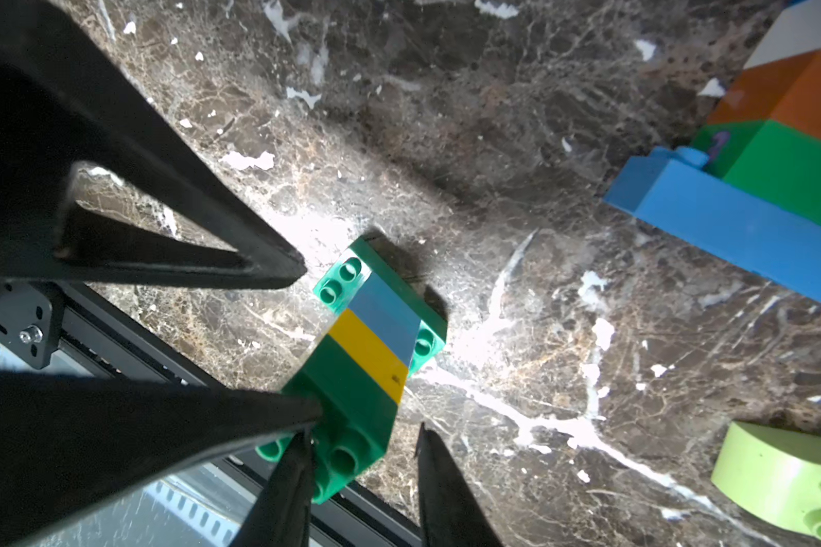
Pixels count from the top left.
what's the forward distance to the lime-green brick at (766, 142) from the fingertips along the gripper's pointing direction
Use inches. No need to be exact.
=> Approximately 2 in.
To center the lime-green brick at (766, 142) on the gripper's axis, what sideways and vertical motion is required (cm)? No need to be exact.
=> Move the gripper 12 cm to the right and 7 cm up.
